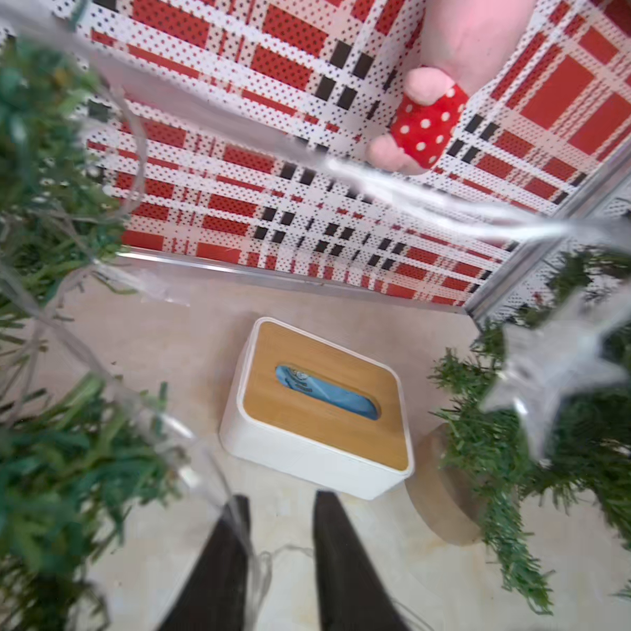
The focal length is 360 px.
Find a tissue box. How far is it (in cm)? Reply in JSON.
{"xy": [286, 430], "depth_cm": 30.5}
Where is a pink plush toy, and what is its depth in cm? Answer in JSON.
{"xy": [472, 31], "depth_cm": 29.3}
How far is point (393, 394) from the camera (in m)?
0.388
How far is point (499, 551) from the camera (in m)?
0.296
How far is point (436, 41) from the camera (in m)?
0.310
